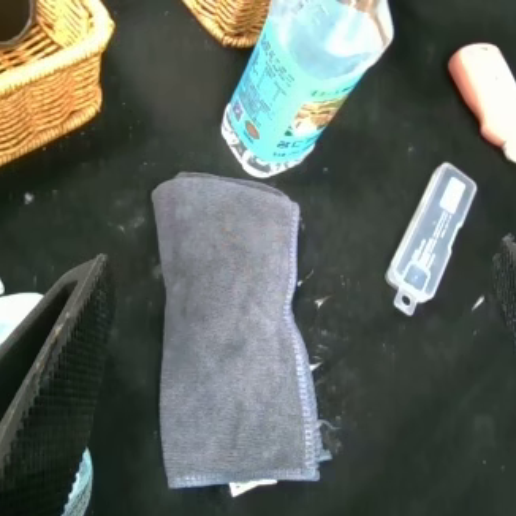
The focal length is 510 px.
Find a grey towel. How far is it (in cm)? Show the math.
Position in the image: (238, 410)
Edge pixels: (229, 181), (245, 480)
Size in the image = √((245 - 229)² + (480 - 181)²) = 299 px
Actual size ≈ 17.0 cm
Depth = focal length · actual size / size in the image = 510 · 17.0 / 299 = 29.0 cm
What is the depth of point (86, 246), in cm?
30.8
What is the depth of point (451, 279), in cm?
38.8
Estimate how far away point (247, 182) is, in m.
0.320
